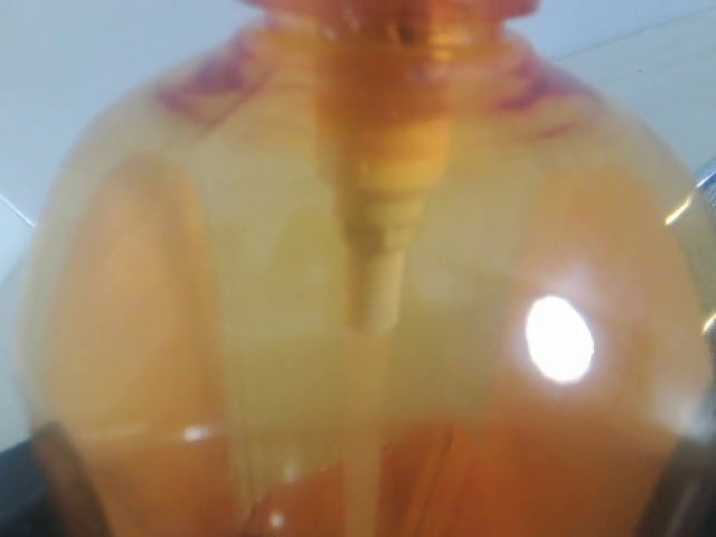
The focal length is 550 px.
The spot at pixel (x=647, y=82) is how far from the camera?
387 millimeters.
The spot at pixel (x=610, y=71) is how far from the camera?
413 millimeters.
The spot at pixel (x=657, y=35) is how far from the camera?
415 millimeters.
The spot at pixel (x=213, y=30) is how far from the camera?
449 millimeters.
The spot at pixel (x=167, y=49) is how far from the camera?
466 millimeters.
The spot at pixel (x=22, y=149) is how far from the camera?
567 millimeters.
